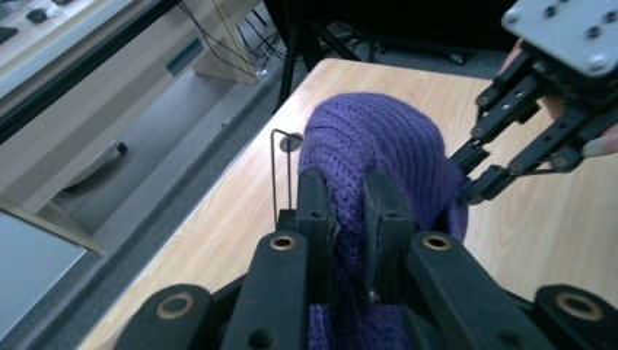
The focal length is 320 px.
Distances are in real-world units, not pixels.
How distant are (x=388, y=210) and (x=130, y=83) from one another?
4.848 feet

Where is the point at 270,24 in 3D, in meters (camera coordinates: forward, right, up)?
(2.142, -0.265, 1.028)

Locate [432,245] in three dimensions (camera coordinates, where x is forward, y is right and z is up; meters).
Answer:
(0.072, 0.028, -0.016)

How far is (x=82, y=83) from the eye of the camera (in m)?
1.155

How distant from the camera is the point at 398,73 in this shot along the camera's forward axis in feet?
2.072

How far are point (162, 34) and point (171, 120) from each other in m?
0.586

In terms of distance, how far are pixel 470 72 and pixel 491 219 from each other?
1.221 meters

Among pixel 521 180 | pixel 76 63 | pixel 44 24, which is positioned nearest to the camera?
pixel 521 180

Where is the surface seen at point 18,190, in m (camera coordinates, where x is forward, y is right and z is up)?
(1.105, -1.025, -0.052)

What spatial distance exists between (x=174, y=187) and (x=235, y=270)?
114.4 cm

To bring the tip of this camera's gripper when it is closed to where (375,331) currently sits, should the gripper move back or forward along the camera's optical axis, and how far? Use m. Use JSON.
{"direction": "back", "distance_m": 0.019}

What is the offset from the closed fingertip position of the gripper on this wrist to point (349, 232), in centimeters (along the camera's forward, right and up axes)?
(-2.1, 0.2, -0.9)

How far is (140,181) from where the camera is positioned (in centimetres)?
158.0

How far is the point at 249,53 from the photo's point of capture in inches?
78.59

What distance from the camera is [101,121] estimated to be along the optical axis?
4.090 feet

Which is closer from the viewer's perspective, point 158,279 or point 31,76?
point 158,279

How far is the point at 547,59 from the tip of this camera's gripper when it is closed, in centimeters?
14.5

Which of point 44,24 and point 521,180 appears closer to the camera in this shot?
point 521,180

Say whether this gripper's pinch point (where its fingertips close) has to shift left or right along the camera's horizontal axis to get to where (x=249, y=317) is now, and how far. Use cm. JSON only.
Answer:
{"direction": "left", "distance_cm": 1.9}

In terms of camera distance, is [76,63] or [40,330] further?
[40,330]

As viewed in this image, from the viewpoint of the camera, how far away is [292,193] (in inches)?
20.98

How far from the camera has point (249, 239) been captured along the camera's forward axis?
502 millimetres

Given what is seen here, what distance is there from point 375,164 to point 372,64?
61.5 centimetres

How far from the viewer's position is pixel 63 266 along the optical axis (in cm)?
127.5

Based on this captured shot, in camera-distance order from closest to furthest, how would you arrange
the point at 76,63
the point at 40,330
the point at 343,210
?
1. the point at 343,210
2. the point at 76,63
3. the point at 40,330

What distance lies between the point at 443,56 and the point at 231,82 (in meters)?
1.169

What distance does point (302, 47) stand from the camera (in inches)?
61.72
